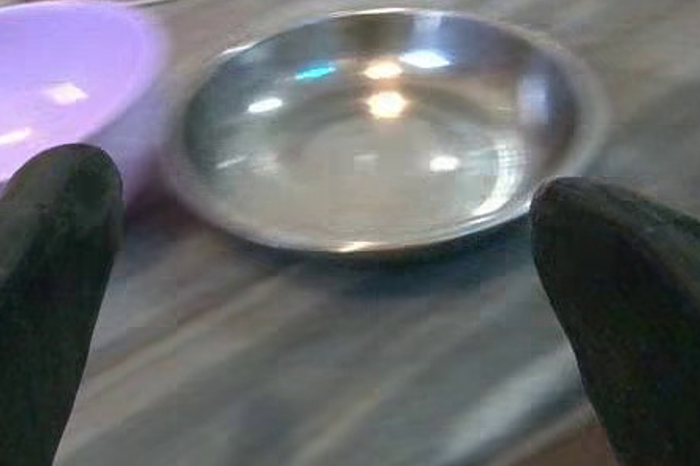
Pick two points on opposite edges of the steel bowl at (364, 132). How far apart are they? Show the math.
Physical size: about 14.9 cm
Edges: (171, 132), (604, 132)
Size in the image = 604 - 171 = 433 px
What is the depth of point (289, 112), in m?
0.277
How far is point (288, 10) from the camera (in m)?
0.392
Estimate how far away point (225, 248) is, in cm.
22.6
